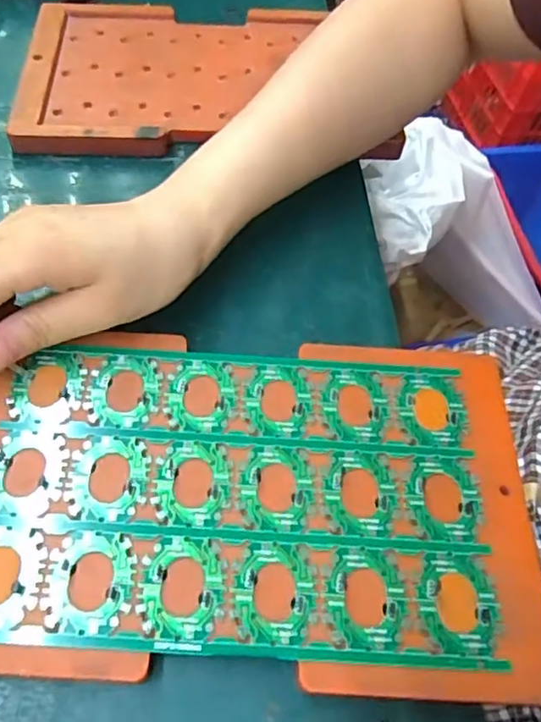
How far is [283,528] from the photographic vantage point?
9.80 inches

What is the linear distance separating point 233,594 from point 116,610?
4.3cm

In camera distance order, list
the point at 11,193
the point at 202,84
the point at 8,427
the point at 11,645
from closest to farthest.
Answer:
the point at 11,645 → the point at 8,427 → the point at 11,193 → the point at 202,84

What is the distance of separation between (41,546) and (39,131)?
0.777ft

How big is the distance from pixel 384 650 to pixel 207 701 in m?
0.067

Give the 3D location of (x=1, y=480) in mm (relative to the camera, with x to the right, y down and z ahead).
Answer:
(-109, 47, 248)

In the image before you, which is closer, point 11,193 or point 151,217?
point 151,217

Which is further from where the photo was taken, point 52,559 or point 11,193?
point 11,193

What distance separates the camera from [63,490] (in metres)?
0.248

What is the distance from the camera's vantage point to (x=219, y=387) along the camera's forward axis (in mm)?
276

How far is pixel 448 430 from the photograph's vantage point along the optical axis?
274 mm

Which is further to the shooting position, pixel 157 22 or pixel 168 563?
pixel 157 22

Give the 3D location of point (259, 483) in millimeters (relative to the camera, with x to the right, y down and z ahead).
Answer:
(-5, 49, 257)

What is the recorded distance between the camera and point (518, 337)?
47.2 cm

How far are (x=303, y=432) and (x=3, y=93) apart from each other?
0.298 metres

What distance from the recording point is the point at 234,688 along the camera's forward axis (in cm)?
23.5

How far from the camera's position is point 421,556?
248mm

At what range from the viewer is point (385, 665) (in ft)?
0.750

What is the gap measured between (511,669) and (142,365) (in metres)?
0.186

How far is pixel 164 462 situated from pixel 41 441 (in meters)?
0.053

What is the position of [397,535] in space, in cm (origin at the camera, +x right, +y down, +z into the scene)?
(5.0, 6.8, 25.1)

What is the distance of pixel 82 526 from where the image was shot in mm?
242

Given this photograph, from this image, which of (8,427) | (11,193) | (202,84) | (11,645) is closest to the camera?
(11,645)
